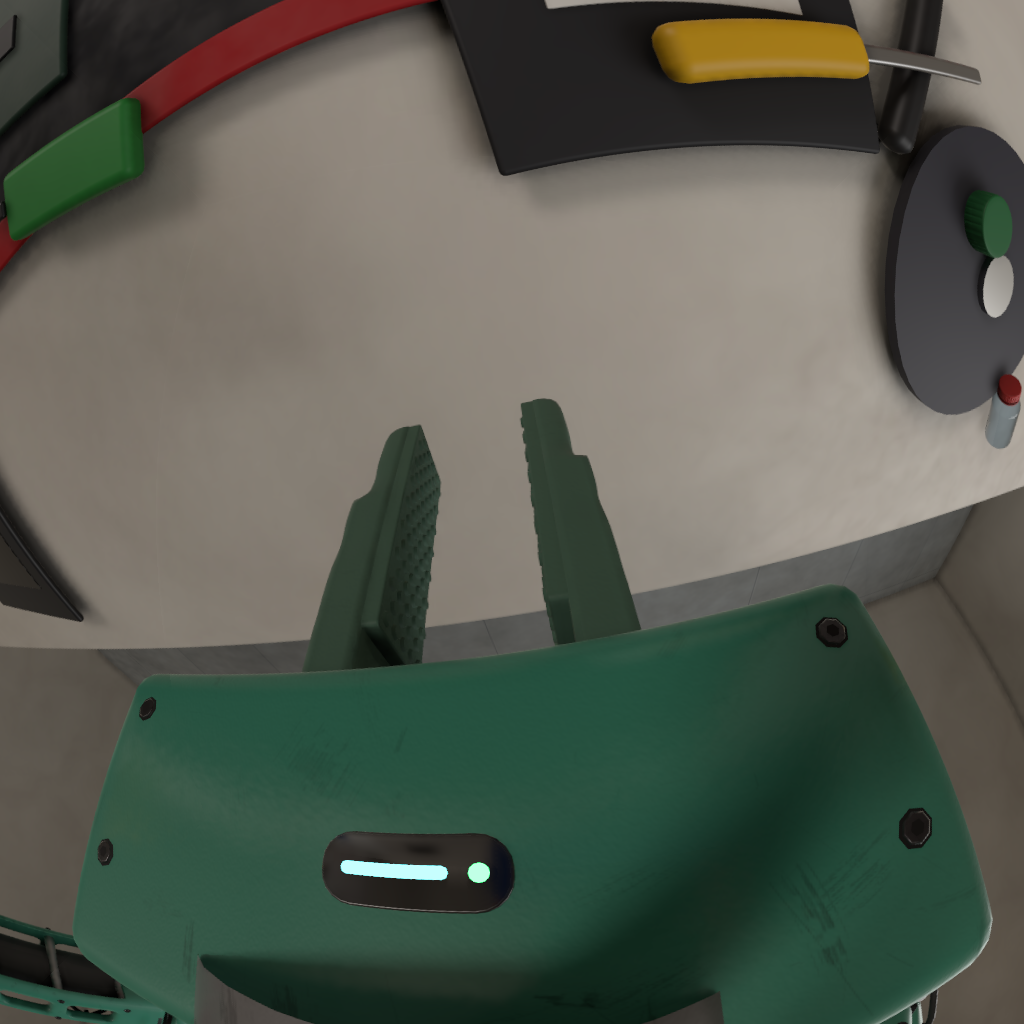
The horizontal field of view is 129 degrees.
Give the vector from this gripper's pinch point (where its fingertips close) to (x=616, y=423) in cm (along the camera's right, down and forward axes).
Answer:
(6.2, -1.5, 7.5)

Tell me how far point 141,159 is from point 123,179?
0.011 m

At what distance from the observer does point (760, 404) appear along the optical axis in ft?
0.695

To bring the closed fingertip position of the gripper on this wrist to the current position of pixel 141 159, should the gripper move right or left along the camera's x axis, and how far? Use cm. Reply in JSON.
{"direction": "left", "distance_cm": 14.5}

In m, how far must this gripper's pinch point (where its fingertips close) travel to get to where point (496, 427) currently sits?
0.075

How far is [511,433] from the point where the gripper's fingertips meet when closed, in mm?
77

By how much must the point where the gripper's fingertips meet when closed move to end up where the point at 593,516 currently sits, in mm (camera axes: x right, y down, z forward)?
(25, 29, -61)

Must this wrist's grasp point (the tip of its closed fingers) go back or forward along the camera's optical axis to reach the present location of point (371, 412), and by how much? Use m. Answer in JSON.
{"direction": "forward", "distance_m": 0.064}

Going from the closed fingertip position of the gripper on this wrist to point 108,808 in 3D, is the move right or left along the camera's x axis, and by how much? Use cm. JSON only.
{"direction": "left", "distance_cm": 4.7}

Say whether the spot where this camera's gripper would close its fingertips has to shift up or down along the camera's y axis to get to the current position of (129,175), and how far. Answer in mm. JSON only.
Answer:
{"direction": "up", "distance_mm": 110}

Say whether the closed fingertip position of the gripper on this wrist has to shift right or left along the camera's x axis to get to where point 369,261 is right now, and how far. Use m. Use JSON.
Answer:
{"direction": "left", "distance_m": 0.048}

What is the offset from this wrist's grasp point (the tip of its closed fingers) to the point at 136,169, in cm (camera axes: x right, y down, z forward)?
(-14.5, -11.3, -4.1)

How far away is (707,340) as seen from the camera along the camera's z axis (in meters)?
0.190

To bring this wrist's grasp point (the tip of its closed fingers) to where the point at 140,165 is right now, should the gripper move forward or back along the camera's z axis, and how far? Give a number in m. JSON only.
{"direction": "back", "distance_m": 0.040}

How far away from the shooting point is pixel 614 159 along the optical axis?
0.453ft

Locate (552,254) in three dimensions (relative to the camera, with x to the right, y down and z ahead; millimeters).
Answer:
(17, -105, 165)

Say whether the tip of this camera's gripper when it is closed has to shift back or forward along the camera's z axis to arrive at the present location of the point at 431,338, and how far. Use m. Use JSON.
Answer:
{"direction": "forward", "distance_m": 0.043}

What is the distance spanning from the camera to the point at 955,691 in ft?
3.953
